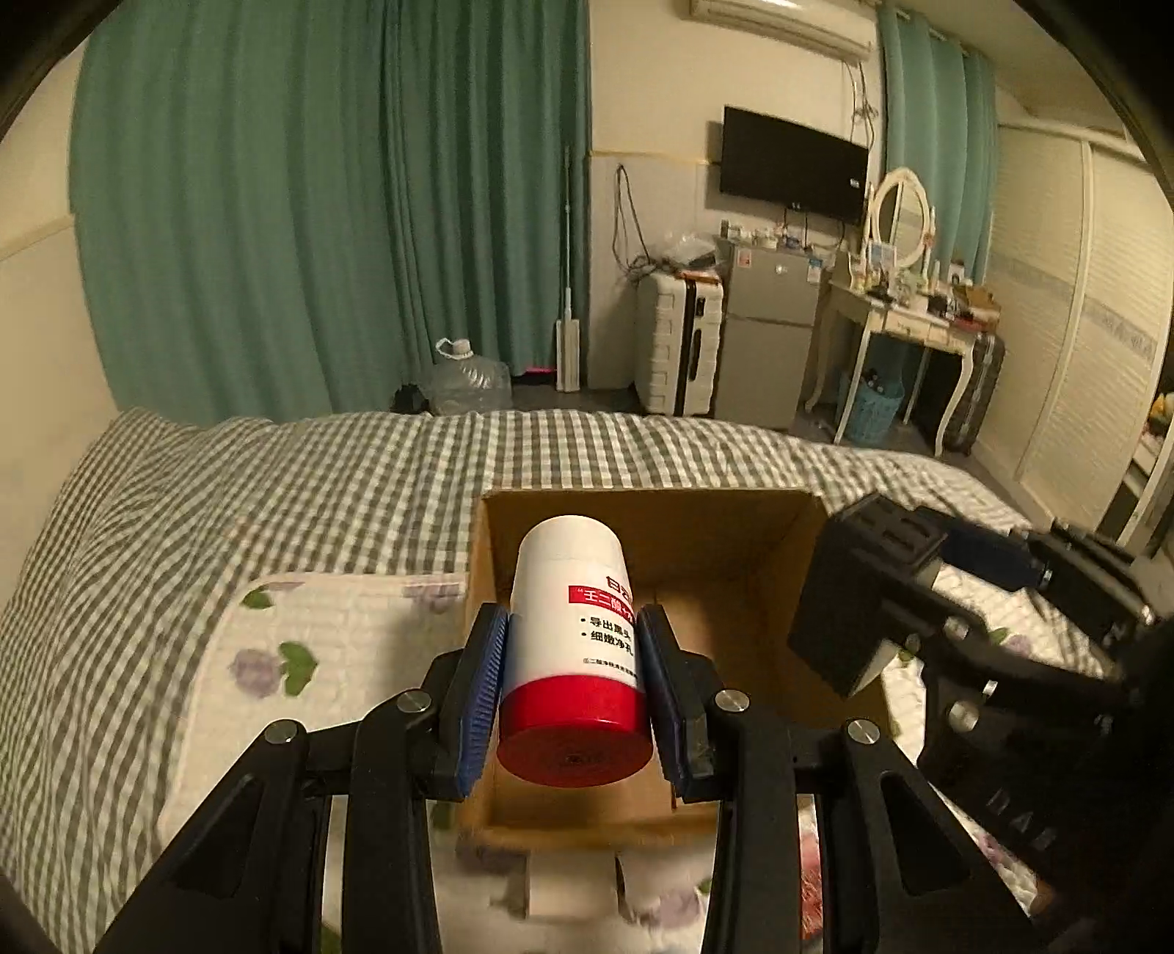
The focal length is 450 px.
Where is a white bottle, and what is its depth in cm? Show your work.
Position in the image: (569, 617)
Endpoints: (505, 652), (636, 652)
Apparent size = 636 - 505 = 131 px
Physical size: about 3.0 cm
Depth = focal length * physical size / apparent size = 450 * 3.0 / 131 = 10.3 cm
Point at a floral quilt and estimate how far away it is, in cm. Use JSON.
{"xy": [331, 646], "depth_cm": 29.4}
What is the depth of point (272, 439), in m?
0.51
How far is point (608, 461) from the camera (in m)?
0.45
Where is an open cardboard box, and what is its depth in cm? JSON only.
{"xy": [734, 529], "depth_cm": 29.3}
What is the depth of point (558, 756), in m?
0.09
